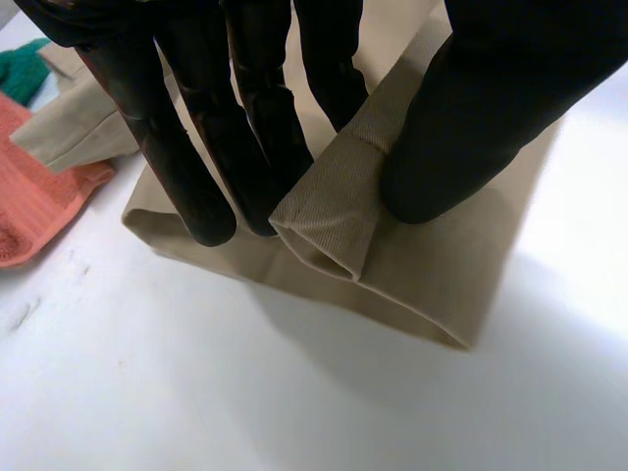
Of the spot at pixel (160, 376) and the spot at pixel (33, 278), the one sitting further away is the spot at pixel (33, 278).
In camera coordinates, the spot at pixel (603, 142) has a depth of 16.8 cm.
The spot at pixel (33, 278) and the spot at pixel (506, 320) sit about 26.0 cm from each other.
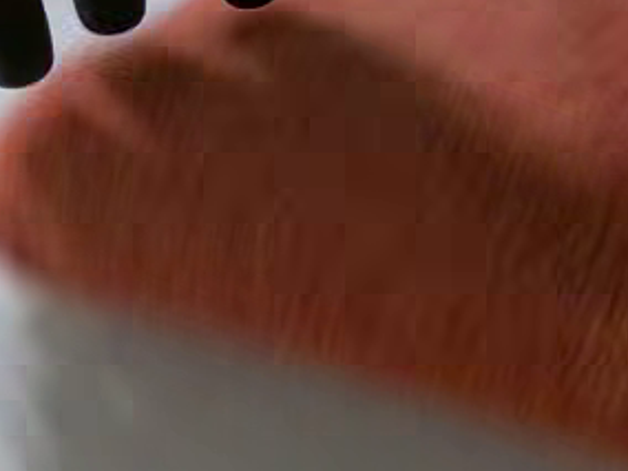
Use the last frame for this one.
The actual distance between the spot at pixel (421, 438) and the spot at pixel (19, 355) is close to 11.0 cm.
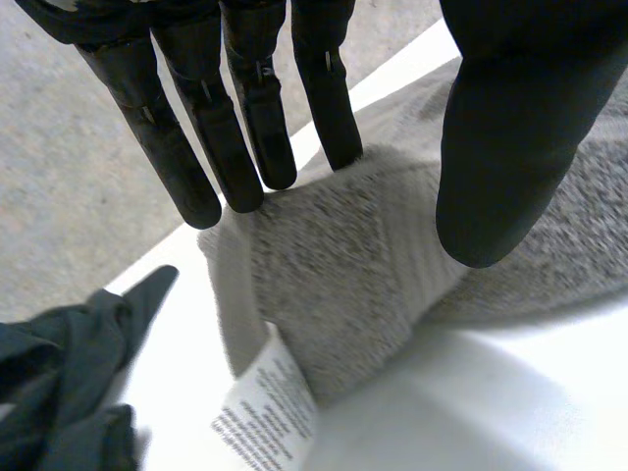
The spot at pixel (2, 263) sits 52.0 cm from the camera.
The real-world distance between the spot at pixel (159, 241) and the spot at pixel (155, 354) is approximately 36.1 cm.
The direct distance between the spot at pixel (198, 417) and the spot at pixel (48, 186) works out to 48.1 cm.
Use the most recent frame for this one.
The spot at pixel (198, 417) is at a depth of 20.7 cm.
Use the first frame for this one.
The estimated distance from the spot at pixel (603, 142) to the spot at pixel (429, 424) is 14.2 cm.
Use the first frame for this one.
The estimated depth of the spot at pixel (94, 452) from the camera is 17.5 cm.
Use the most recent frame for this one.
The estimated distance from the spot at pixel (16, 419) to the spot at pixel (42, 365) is 4.4 cm.
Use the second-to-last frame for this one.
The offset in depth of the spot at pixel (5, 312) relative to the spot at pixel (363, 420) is 6.6 cm.
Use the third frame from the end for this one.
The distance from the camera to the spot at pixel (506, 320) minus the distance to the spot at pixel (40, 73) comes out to -24.0 cm.
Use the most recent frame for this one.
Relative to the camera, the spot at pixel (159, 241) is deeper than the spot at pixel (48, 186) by 8.3 cm.
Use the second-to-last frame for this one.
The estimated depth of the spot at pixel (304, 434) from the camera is 16.8 cm.
